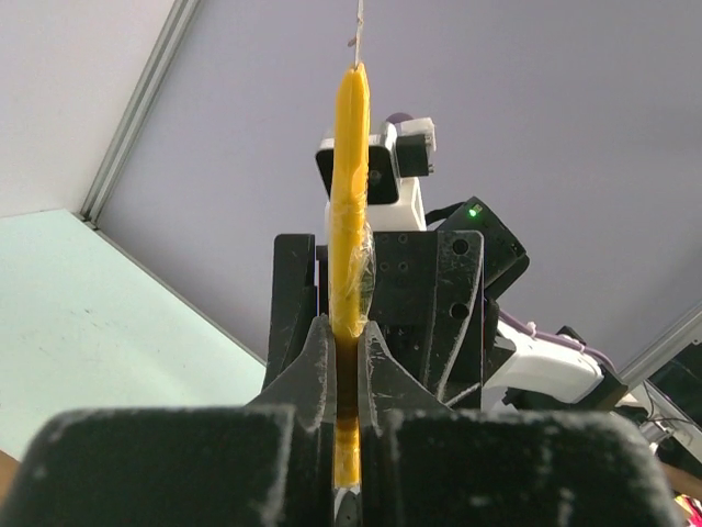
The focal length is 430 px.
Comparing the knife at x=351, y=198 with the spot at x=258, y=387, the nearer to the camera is the knife at x=351, y=198.
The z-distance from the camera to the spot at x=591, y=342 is 31 in.
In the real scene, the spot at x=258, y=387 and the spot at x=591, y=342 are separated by 25 in, point to point.
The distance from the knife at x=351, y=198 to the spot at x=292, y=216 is 29 in.
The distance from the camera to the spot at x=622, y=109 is 27 in.
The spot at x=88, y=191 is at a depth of 35 in.
